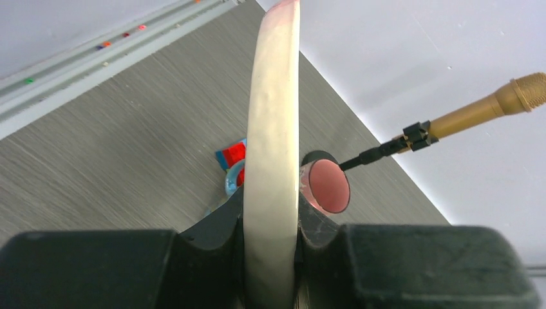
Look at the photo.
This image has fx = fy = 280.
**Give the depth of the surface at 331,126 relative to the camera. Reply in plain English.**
Relative to the camera, the surface at 331,126 sits at a depth of 671 mm.

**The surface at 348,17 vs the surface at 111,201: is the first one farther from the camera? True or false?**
True.

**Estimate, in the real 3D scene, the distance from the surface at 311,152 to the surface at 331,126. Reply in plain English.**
The distance of the surface at 311,152 from the surface at 331,126 is about 129 mm.

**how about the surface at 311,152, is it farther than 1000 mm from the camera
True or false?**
False.

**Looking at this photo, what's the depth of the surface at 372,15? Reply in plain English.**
In this image, the depth of the surface at 372,15 is roughly 610 mm.

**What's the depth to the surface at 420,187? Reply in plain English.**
The depth of the surface at 420,187 is 820 mm.

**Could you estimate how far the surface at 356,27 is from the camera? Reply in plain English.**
The scene depth at the surface at 356,27 is 638 mm.

